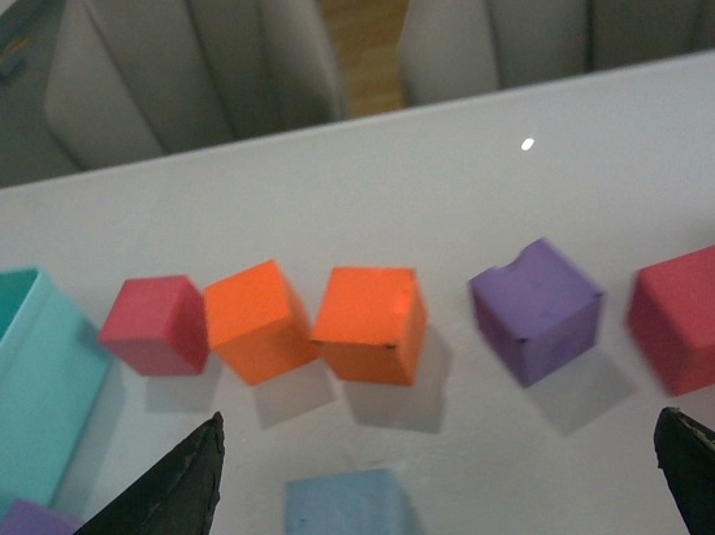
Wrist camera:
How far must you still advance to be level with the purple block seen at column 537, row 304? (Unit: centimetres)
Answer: About 20.0 cm along the axis.
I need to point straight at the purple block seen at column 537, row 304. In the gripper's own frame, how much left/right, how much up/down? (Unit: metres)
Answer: In gripper coordinates, pointing the fingers straight at the purple block seen at column 537, row 304 calls for a shift of 0.090 m right and 0.086 m down.
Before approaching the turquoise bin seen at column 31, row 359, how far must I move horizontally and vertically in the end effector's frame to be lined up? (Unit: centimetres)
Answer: It's 26.5 cm left and 15.4 cm down in the gripper's frame.
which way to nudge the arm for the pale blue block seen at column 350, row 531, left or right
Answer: Pretty sure it's left.
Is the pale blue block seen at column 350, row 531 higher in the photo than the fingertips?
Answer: No.
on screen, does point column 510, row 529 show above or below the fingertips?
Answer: Point column 510, row 529 appears below the fingertips in the 2D image.
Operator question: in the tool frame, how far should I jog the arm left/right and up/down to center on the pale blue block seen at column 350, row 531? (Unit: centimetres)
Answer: Go 2.1 cm left and 16.3 cm down.
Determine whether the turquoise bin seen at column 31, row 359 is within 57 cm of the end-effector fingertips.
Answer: Yes
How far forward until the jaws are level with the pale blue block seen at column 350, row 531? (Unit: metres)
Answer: 0.097 m ahead.
